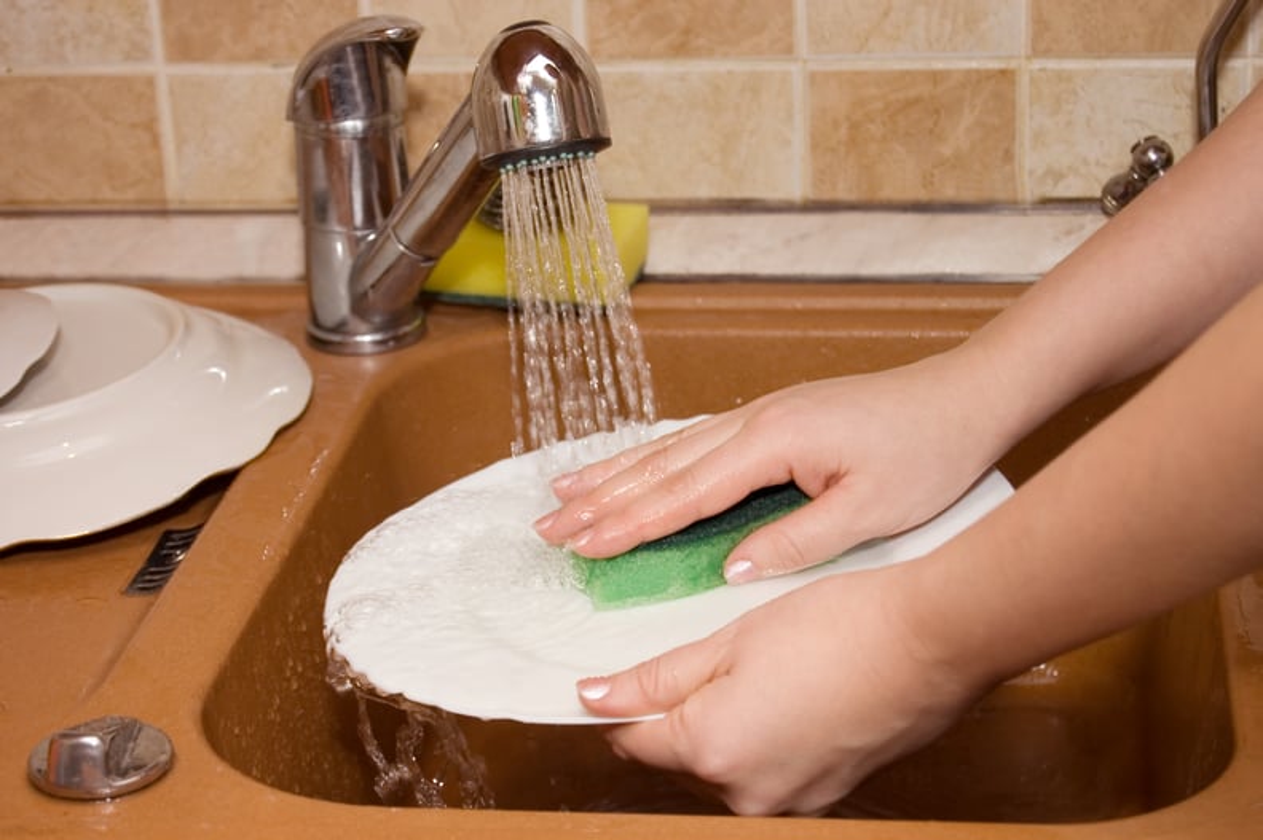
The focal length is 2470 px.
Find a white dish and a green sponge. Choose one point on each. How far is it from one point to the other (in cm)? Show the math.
White dish: at (525, 603), depth ≈ 90.0 cm
Green sponge: at (683, 555), depth ≈ 90.3 cm
Offset across the image ≈ 6.0 cm
Depth offset = 90.3 − 90.0 = 0.3 cm
Total distance = √(offset across the image² + depth offset²) = √(6.0² + 0.3²) = 6.0 cm
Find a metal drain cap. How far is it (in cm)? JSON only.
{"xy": [101, 759], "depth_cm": 79.0}
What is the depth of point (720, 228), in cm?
114.7
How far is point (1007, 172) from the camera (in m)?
1.130
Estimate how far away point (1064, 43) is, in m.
1.106
